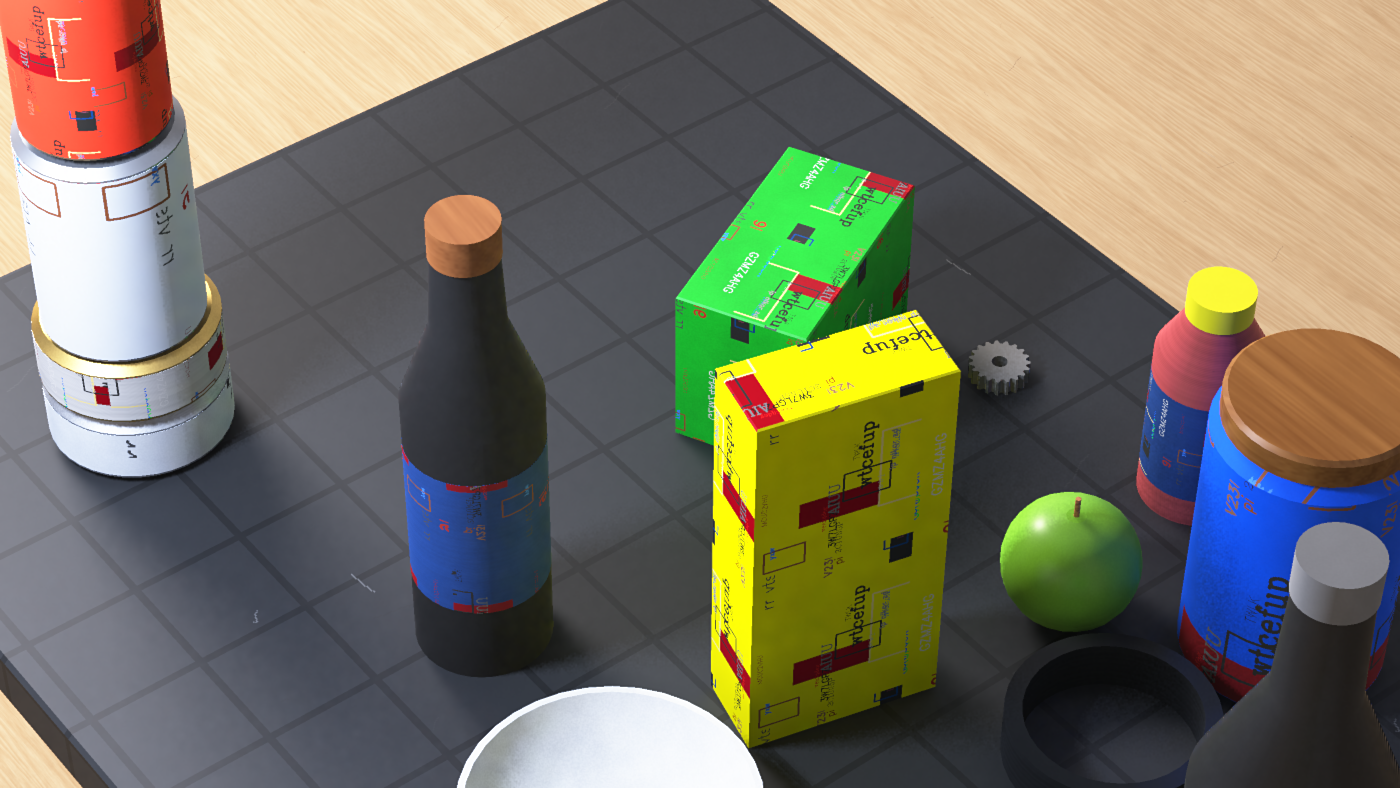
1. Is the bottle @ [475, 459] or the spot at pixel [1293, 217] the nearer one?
The bottle @ [475, 459] is nearer.
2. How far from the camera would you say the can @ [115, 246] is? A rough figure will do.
Its depth is about 144 cm.
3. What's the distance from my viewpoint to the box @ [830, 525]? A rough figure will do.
135 cm or so.
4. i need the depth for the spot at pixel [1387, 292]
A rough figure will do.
That's 275 cm.
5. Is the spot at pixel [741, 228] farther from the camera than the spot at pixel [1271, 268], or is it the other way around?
The spot at pixel [1271, 268].
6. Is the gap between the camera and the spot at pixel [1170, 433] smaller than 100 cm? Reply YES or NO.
NO
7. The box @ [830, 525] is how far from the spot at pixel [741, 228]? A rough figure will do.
The distance is about 23 cm.
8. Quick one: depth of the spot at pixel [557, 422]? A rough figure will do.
157 cm, roughly.
